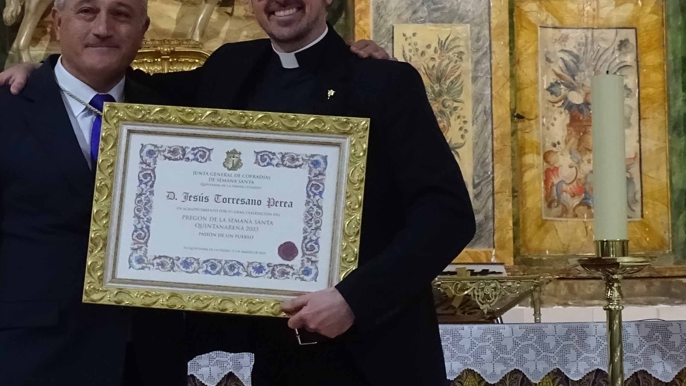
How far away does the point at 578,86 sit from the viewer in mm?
8834

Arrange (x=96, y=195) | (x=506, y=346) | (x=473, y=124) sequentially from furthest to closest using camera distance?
(x=473, y=124) > (x=506, y=346) > (x=96, y=195)

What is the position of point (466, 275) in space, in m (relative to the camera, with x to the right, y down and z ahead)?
(0.47, 0.32, 6.07)

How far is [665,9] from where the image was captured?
8.90 m

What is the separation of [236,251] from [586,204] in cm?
567

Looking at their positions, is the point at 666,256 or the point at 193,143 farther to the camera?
the point at 666,256

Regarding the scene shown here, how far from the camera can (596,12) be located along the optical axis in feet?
29.3

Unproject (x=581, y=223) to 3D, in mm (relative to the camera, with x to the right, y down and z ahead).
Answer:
(1312, 167, 8776)

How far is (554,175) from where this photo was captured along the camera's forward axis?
28.8 feet

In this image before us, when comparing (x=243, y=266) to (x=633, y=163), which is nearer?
(x=243, y=266)

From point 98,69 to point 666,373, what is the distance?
8.80 feet

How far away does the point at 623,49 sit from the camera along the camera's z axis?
8.89 m

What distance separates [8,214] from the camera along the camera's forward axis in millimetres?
3355

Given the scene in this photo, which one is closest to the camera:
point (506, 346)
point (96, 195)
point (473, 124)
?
point (96, 195)

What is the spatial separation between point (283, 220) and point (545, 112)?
560cm

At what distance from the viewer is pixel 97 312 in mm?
3308

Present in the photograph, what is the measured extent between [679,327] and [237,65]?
7.80 feet

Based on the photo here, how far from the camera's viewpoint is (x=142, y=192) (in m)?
3.32

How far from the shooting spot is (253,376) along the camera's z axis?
347 centimetres

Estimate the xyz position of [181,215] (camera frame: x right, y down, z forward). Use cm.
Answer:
(-35, 5, 337)

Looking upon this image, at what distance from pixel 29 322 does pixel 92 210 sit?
10.6 inches

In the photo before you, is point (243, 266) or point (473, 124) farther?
point (473, 124)

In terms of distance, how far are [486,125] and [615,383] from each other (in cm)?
405
